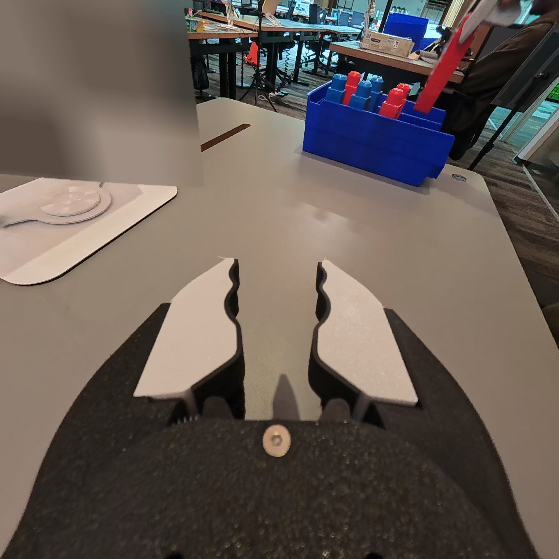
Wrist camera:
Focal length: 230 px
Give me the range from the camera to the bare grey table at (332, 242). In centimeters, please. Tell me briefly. Approximately 33.4 centimeters.
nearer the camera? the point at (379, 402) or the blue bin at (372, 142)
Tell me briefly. The point at (379, 402) is nearer the lens.
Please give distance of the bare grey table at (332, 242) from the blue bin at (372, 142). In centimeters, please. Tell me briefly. I'd say 27.7 centimeters.
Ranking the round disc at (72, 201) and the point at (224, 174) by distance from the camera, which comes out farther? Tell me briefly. The point at (224, 174) is farther.
